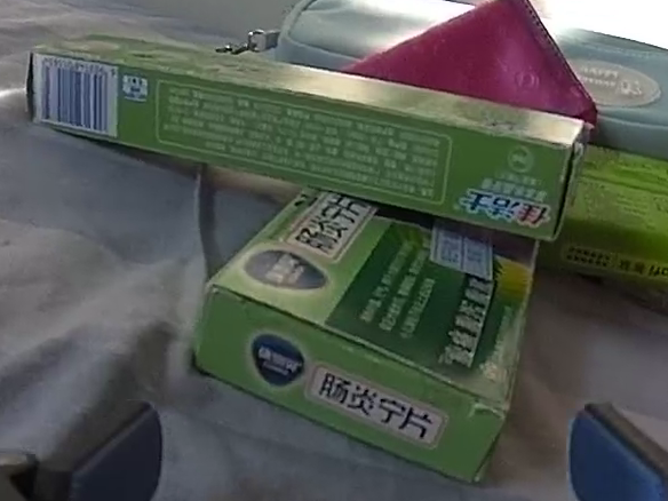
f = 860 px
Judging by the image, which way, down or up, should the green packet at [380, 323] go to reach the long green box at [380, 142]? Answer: up
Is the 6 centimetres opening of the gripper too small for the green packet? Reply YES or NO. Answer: YES.
